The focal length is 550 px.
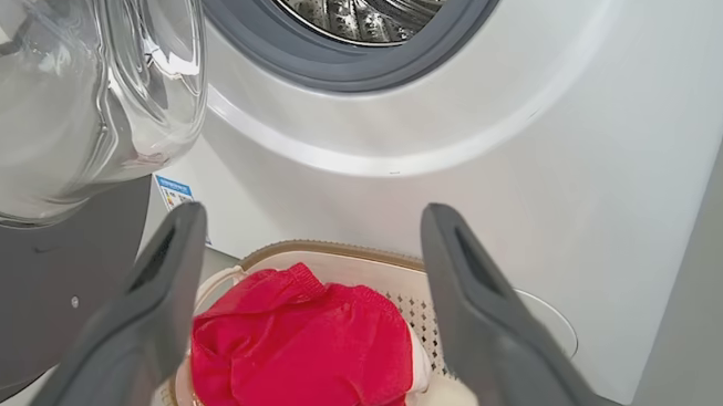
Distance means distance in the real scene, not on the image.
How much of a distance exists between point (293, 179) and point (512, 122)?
0.817 feet

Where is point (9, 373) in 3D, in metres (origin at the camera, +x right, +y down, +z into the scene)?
(-0.185, 0.091, 0.268)

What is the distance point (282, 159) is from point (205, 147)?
116 mm

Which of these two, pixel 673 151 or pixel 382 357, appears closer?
pixel 673 151

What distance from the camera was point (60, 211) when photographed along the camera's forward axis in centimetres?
30.6

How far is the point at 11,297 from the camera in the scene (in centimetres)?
27.0

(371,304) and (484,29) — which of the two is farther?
(371,304)

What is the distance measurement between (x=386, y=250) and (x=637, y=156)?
265 millimetres

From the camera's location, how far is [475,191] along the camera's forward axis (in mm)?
484

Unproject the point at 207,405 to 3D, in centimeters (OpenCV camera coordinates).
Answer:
(-14.3, 18.7, 49.5)

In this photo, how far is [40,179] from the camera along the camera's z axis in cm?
28.0

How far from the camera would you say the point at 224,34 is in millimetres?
540

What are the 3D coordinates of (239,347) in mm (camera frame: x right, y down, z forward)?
(-118, 139, 514)

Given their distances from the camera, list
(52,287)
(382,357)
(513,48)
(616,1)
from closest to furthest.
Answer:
(52,287) < (616,1) < (513,48) < (382,357)

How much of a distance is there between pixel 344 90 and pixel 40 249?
305 mm

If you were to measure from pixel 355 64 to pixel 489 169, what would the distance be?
0.148 m

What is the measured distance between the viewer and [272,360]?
0.515 meters

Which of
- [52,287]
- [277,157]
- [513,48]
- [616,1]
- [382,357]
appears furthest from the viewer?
[277,157]

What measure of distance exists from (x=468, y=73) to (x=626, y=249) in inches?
7.22

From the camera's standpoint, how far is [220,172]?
0.648 m

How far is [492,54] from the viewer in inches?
16.68

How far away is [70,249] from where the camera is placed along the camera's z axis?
0.324 meters

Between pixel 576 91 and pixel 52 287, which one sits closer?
pixel 52 287
